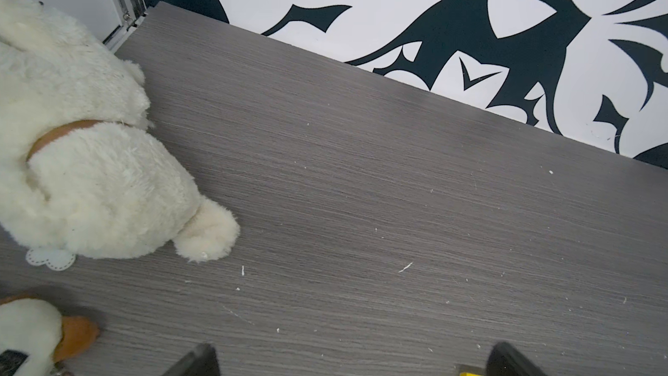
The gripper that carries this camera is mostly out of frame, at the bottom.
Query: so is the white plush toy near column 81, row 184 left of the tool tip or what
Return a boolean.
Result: true
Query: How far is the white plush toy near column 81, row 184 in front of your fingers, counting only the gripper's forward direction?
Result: 12.5 cm
